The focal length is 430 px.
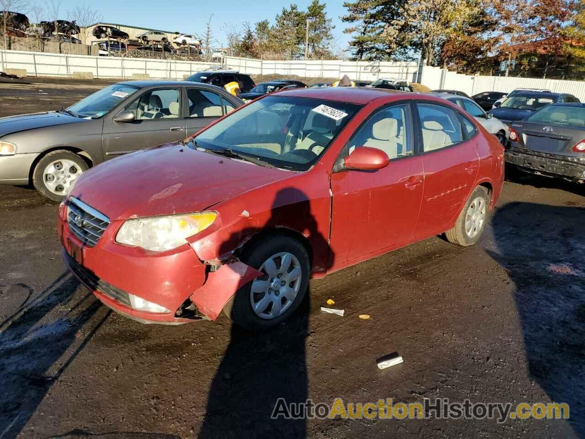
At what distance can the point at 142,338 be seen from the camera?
123 inches

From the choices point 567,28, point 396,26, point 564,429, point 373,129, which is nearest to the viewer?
point 564,429

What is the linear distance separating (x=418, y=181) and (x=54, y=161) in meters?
4.73

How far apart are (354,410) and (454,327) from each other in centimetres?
135

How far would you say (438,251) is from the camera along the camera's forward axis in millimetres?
5082

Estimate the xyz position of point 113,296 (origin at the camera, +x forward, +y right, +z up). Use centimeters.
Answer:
(288, -120, -51)

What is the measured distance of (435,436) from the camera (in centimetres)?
241

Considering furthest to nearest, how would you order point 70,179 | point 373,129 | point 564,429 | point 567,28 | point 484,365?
point 567,28, point 70,179, point 373,129, point 484,365, point 564,429

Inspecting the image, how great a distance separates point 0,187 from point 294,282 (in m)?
5.84

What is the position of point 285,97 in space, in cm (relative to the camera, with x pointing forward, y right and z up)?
(442, -7, 125)

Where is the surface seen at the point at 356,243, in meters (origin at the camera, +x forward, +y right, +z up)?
(3.70, 0.55, -0.21)

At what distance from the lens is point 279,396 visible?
261 cm

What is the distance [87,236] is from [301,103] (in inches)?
90.1

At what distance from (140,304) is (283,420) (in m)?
1.16

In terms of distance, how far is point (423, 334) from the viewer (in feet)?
11.0

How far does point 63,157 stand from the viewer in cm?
584

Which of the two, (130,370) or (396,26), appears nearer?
(130,370)

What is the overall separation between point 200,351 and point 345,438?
1168 mm

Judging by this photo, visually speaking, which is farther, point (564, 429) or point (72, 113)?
point (72, 113)

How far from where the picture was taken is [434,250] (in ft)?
16.8

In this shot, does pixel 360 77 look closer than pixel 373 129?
No

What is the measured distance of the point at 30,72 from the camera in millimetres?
33094

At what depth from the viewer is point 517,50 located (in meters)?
40.1
